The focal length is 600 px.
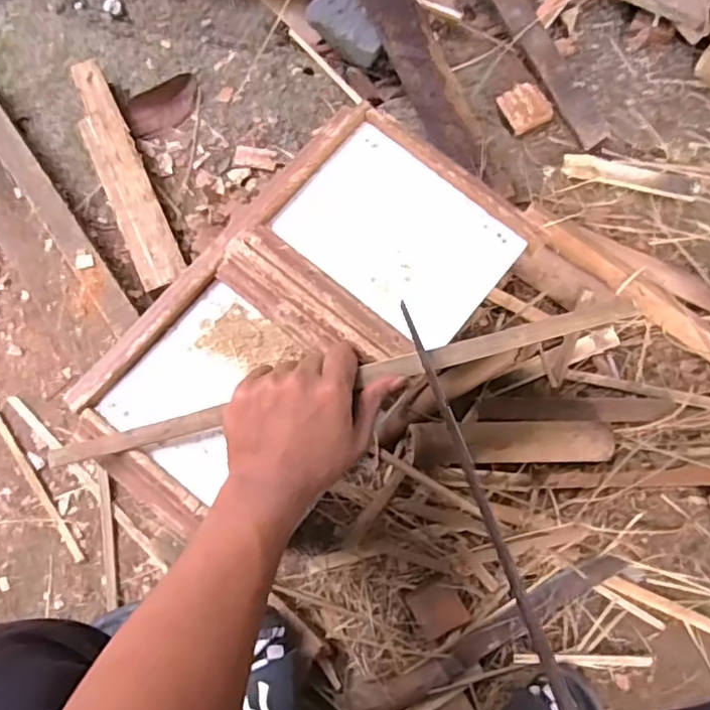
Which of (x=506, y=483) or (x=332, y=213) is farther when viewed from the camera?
(x=506, y=483)

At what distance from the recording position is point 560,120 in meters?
0.841

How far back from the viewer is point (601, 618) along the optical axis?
27.87 inches

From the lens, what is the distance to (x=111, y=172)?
778 millimetres

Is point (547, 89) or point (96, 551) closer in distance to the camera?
point (96, 551)

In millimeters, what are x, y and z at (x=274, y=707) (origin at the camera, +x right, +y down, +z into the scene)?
(-81, 356, 583)

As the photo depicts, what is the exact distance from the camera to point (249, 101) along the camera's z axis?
0.864m

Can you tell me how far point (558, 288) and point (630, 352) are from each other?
0.416 feet

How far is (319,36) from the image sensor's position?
2.942 feet

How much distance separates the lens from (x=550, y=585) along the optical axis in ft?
2.333

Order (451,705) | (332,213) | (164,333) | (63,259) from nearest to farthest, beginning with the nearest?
1. (164,333)
2. (332,213)
3. (451,705)
4. (63,259)

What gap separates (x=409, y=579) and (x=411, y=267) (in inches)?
15.91

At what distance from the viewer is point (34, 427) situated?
28.99 inches

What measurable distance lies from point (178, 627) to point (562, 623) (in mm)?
581

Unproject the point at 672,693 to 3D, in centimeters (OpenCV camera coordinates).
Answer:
(37.3, 39.9, 69.9)

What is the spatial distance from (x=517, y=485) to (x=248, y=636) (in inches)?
19.66

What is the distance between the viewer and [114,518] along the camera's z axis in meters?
0.701

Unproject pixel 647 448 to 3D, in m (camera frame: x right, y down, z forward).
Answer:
(0.356, 0.116, 0.741)

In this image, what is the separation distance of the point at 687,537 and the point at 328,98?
74.8cm

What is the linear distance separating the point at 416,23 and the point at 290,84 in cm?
19.9

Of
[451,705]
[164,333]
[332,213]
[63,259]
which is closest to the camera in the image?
[164,333]

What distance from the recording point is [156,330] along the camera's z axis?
1.490 ft

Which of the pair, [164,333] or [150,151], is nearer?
[164,333]
